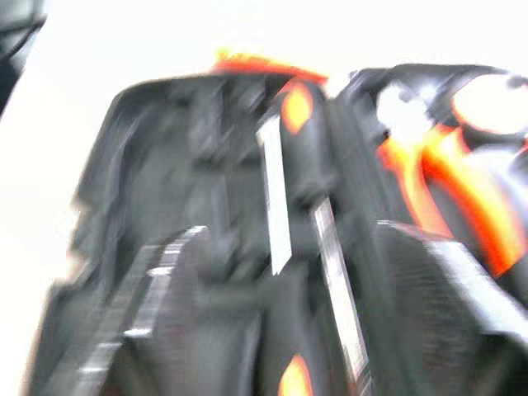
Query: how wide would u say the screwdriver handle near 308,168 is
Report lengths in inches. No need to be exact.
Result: I'd say 1in.
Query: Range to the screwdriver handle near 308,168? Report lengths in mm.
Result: Roughly 173mm.
